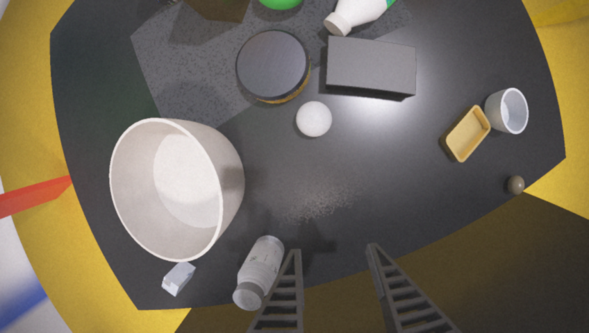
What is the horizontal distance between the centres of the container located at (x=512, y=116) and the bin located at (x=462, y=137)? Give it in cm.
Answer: 7.4 centimetres.
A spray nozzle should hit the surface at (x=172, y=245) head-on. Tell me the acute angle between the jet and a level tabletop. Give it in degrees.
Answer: 2 deg.
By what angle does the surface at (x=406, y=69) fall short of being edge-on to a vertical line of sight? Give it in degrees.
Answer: 90 deg.
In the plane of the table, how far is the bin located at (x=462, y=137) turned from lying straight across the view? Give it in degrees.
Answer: 44 deg.
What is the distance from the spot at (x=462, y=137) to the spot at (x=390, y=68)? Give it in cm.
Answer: 13.9 centimetres.
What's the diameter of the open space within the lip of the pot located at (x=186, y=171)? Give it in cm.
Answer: 15.7 centimetres.
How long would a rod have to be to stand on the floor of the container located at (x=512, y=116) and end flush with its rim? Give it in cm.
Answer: 3.6 centimetres.
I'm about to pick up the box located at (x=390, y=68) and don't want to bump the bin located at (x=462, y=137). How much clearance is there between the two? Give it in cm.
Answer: 6.8 centimetres.
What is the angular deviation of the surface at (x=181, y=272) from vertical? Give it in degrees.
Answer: 0 deg.
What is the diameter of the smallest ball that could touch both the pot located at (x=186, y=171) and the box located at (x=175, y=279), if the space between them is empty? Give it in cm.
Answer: 6.3 centimetres.
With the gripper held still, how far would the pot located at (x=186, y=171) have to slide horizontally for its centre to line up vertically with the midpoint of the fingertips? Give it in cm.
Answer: 18.1 centimetres.
